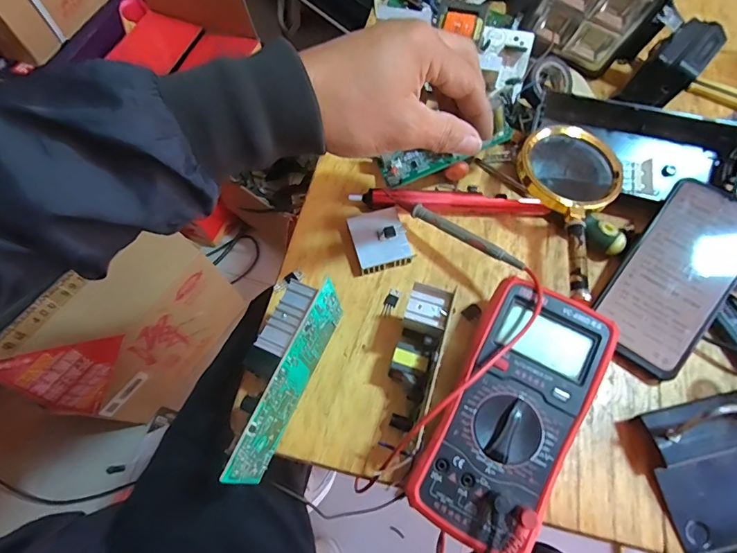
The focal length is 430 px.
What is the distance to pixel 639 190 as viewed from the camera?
1.331 feet

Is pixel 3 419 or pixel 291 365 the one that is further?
pixel 3 419

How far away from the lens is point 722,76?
475mm

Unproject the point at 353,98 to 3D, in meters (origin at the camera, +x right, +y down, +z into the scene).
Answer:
(-0.008, -0.097, 0.233)

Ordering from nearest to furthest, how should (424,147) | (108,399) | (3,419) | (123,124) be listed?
(123,124), (424,147), (3,419), (108,399)

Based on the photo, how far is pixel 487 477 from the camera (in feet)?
0.936

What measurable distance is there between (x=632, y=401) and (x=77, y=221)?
15.54 inches

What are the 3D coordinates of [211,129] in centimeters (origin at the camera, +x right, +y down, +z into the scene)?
(-8.0, -7.5, 21.9)

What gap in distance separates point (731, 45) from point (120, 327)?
87.8 cm

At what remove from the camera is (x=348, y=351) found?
36.2cm

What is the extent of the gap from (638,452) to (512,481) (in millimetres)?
116

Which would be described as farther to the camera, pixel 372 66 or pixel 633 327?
pixel 633 327

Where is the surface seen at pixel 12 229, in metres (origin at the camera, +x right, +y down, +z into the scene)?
(-0.168, -0.022, 0.202)

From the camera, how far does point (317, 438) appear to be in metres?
0.333

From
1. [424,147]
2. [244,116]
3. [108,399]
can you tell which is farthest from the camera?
[108,399]

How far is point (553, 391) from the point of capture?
30.0 cm

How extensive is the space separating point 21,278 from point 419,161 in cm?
31.7

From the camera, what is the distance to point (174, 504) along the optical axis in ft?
1.285

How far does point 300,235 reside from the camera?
0.407 metres

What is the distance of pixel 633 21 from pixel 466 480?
448 mm

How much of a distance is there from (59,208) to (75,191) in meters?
0.010

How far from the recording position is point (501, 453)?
285 millimetres

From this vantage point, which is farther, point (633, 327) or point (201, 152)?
point (633, 327)
